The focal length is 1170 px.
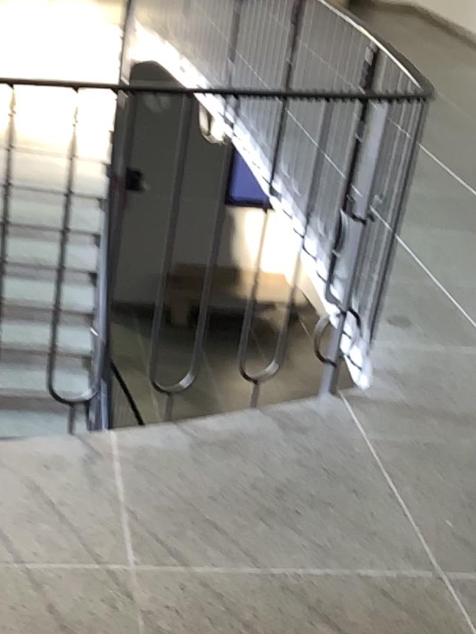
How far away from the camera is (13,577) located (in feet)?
7.96

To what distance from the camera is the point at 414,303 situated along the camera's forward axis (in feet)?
14.4

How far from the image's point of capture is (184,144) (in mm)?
2915

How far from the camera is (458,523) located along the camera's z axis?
2917 mm

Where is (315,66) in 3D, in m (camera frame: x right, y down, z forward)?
(0.31, -1.01, 4.77)

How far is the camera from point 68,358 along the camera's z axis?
2967 mm

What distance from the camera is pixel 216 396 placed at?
330 centimetres

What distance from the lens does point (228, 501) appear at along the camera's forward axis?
2848 millimetres

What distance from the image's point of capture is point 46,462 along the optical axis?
2870 millimetres

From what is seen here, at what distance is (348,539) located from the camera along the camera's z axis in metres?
2.77
